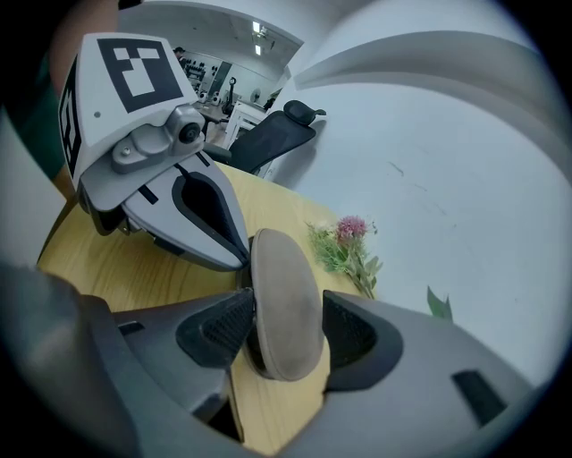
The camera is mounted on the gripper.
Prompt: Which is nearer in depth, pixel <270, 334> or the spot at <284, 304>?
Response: pixel <270, 334>

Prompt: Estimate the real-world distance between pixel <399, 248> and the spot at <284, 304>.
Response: approx. 34.5 cm

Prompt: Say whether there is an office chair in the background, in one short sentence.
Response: Yes, there is a dark office chair in the background.

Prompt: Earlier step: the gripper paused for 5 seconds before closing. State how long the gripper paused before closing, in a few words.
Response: 5 seconds

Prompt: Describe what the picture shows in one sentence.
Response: A gripper's jaws are around a rounded grey-brown object above a table, with a second gripper bearing black-and-white markers at the left and a pink flower with greenery near a white wall.

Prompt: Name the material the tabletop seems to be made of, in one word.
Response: Wood

